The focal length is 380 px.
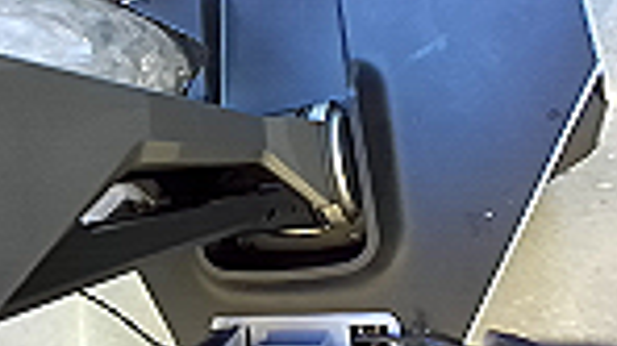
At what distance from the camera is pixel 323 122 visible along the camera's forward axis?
0.324m

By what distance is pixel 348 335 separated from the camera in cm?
39.1

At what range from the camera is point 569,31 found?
0.333 meters

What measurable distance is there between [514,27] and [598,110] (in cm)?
10.8

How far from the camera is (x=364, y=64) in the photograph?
0.396 m

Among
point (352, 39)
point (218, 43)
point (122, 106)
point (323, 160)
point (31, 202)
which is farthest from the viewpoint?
point (218, 43)

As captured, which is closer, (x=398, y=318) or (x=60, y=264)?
(x=60, y=264)

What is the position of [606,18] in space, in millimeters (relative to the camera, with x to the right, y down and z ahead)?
(441, -229, 547)

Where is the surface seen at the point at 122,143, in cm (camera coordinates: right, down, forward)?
(-7.0, -1.1, 14.2)

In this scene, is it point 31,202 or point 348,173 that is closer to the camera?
point 31,202

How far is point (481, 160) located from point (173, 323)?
420mm

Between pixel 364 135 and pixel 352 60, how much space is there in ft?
0.274

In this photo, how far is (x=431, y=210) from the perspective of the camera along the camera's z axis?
1.195 feet

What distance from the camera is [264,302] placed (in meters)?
0.435

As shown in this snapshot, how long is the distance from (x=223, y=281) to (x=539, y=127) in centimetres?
37.9

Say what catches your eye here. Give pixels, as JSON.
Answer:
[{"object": "bag", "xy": [68, 22]}]

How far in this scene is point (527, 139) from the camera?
34.2 centimetres

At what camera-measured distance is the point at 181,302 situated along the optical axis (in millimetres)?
488
